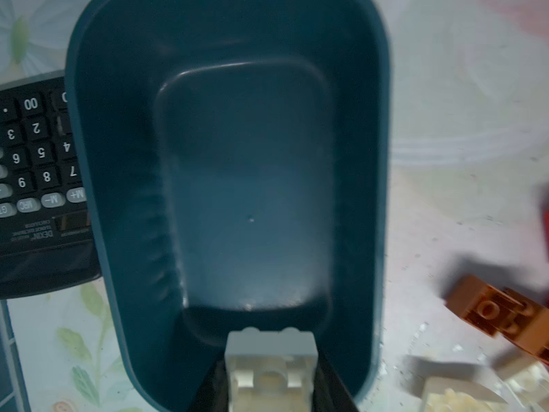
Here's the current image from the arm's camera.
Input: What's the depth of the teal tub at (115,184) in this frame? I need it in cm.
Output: 14.4 cm.
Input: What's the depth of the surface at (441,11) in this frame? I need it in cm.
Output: 16.9 cm.
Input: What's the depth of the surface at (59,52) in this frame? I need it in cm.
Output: 18.1 cm.
